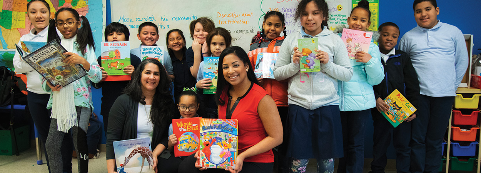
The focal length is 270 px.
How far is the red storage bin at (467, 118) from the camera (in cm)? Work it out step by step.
Edge pixels: (452, 117), (477, 117)
Actual size ~ 25.8 cm
Apparent size = 477 - 452 = 25 px
Distance = focal length * actual size / apparent size = 270 * 25.8 / 25 = 278.6 cm
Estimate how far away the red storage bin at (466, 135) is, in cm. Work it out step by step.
Edge pixels: (451, 133), (476, 134)
Actual size ~ 26.0 cm
Apparent size = sqrt((476 - 451)**2 + (134 - 133)**2) = 25 px
Distance = focal length * actual size / apparent size = 270 * 26.0 / 25 = 280.8 cm
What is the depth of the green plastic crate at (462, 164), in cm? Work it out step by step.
Edge pixels: (450, 163), (473, 164)
Actual size ~ 24.8 cm
Apparent size = sqrt((473 - 450)**2 + (164 - 163)**2) = 23 px
Distance = focal length * actual size / apparent size = 270 * 24.8 / 23 = 291.1 cm
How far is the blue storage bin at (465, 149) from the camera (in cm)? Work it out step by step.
Edge pixels: (451, 149), (475, 149)
Actual size ~ 25.0 cm
Apparent size = 475 - 451 = 24 px
Distance = focal length * actual size / apparent size = 270 * 25.0 / 24 = 281.2 cm
